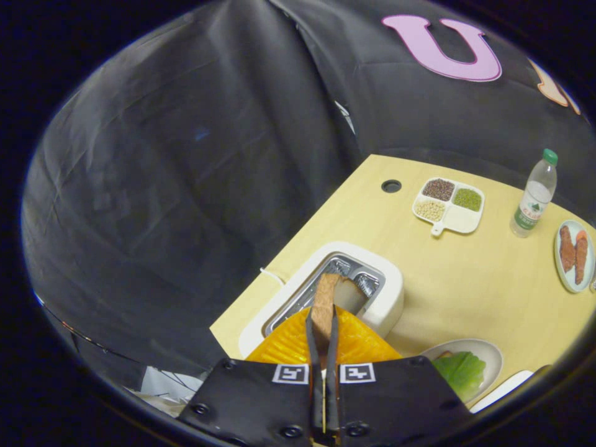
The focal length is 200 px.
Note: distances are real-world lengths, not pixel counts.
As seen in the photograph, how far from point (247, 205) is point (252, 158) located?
17.1 centimetres

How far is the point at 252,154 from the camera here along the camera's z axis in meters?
0.575

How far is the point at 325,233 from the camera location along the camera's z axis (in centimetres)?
47.1

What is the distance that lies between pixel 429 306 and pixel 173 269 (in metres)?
0.696

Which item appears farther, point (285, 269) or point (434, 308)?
point (285, 269)

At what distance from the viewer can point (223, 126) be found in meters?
0.490

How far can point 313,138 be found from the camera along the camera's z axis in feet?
2.049

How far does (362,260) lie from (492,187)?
45.6 centimetres

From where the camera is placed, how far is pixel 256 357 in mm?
77

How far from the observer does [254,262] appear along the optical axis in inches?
28.91

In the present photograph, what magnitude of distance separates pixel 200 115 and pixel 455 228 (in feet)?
2.258

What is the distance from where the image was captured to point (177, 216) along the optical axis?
20.38 inches

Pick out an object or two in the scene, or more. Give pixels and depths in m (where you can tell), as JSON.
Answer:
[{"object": "green-capped water bottle", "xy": [535, 196]}, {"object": "white toaster", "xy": [385, 303], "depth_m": 0.159}, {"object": "light wooden counter", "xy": [469, 280], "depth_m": 0.244}, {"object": "leafy greens", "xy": [462, 370]}, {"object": "pale plate", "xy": [490, 351]}]

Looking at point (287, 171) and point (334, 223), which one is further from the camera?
point (287, 171)

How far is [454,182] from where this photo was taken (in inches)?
14.77

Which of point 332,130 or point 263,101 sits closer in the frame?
point 263,101

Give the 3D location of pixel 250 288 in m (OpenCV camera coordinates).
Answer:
(-0.114, 0.170, 0.442)

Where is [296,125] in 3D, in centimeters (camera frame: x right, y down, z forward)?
(-1.5, -36.0, 58.5)
